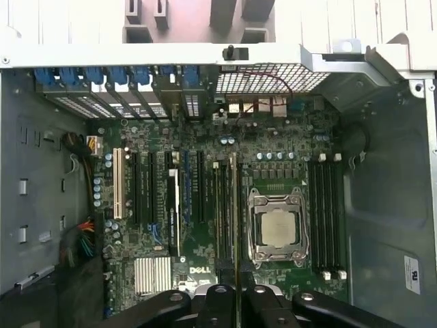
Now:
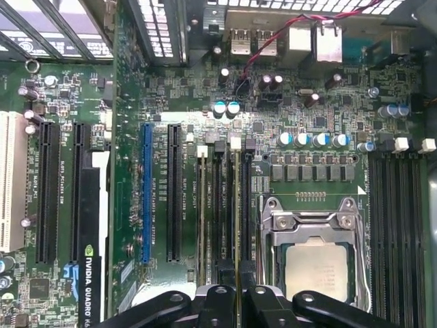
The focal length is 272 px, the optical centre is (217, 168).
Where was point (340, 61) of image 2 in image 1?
[285, 116]
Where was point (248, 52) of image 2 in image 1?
[238, 111]
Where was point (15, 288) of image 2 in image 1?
[121, 238]
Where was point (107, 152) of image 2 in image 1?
[176, 170]
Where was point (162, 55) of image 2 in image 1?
[193, 115]
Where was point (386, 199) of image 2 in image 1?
[318, 187]
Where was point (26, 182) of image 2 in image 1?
[124, 183]
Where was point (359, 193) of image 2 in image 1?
[302, 184]
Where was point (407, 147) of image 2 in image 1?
[325, 159]
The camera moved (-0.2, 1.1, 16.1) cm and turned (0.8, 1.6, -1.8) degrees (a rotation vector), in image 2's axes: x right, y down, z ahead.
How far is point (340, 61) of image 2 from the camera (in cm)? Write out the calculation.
In image 1: (285, 116)
Lens distortion: small
With the camera's turn undone = (285, 116) rotated by (-0.8, -1.6, 1.8) degrees = (278, 122)
Shift in x = 278 − 340 = -62 px
Pixels from centre = 278 − 217 = 61 px
Depth = (focal length × move right − pixels from centre × move ahead) / shift = (272 × (-0.2) − 61 × 16.1) / (-62) = (-54.4 − 982.1) / (-62) = -1036.5 / (-62) = 16.7 cm
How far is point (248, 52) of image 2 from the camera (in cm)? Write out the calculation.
In image 1: (238, 111)
Lens distortion: small
With the camera's turn undone = (238, 111) rotated by (-0.8, -1.6, 1.8) degrees = (232, 116)
Shift in y = 116 − 52 = 64 px
Pixels from centre = 116 − 168 = -52 px
Depth = (focal length × move down − pixels from centre × move ahead) / shift = (272 × 1.1 − (-52) × 16.1) / 64 = (299.2 − (-837.2)) / 64 = 1136.4 / 64 = 17.8 cm
